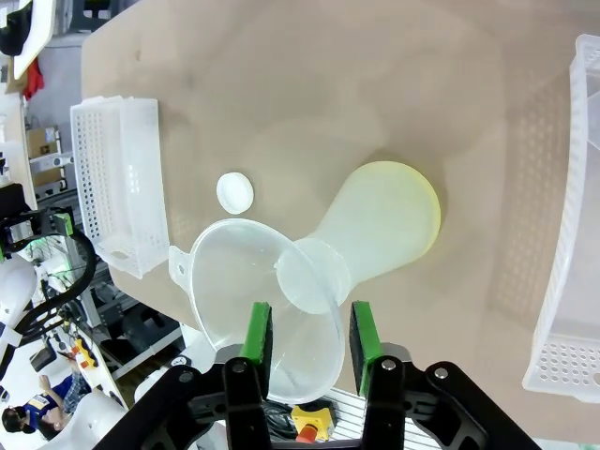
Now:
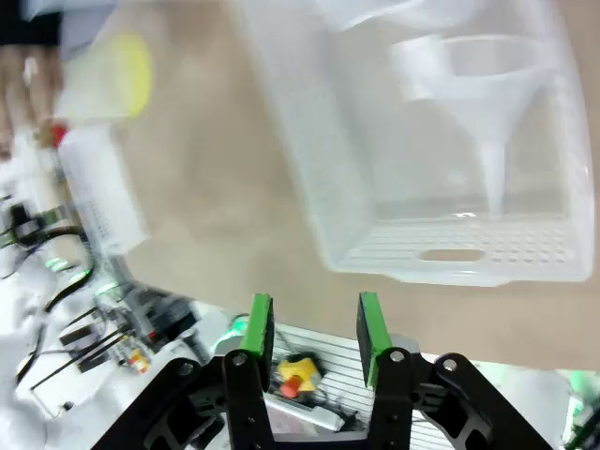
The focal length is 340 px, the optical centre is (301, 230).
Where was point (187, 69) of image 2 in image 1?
[344, 81]
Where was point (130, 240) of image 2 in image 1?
[147, 256]
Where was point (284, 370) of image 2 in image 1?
[299, 419]
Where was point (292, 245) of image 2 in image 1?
[422, 329]
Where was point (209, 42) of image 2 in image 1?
[403, 64]
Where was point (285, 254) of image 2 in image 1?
[405, 336]
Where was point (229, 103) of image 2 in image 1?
[406, 153]
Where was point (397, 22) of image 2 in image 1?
out of view
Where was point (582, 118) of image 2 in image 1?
out of view
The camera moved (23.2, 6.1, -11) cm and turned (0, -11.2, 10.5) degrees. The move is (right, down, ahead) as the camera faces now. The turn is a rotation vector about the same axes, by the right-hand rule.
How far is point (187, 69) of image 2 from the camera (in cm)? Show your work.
In image 1: (344, 81)
Lens distortion: too large to triangulate
Estimated depth: about 41.2 cm
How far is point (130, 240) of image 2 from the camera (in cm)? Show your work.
In image 1: (147, 256)
Lens distortion: too large to triangulate
Estimated depth: about 67.0 cm
